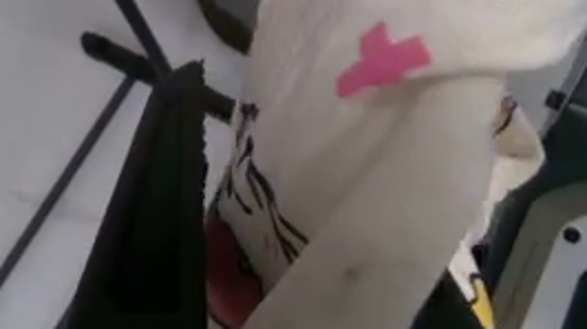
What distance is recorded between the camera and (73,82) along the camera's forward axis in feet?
4.116

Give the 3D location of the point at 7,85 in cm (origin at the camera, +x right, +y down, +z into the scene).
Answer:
(-53.2, -14.6, 126.9)

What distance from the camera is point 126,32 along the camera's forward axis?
4.216ft

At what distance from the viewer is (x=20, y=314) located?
1.107 m

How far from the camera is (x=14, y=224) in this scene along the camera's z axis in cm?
116.4

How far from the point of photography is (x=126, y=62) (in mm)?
1225

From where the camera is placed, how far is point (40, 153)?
1.208m

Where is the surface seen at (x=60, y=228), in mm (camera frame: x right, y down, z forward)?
(-384, 108, 1152)

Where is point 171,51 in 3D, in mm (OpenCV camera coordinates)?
(-219, -201, 1255)

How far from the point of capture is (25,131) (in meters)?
1.230

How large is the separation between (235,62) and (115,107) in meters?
0.221

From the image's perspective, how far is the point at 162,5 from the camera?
129.5 cm

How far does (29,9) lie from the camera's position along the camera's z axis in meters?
1.329
